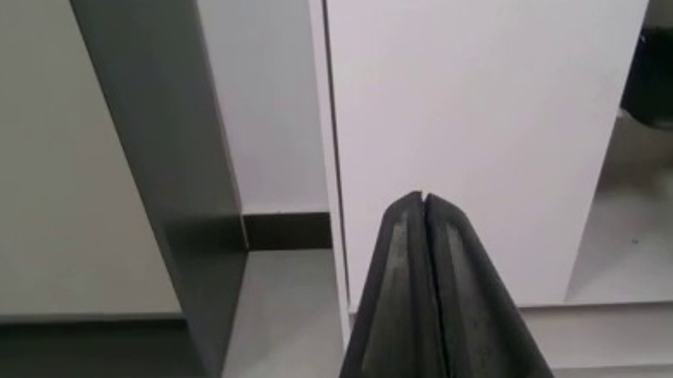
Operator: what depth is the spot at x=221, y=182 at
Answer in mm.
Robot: Approximately 716 mm
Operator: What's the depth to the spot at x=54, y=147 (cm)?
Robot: Approximately 47.4 cm
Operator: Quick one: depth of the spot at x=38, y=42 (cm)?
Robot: Approximately 42.5 cm
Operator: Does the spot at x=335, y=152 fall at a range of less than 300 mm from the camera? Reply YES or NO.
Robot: NO
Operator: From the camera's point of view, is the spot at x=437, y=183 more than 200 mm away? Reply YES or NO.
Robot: YES
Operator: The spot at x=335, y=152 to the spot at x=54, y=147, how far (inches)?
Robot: Approximately 8.9 in
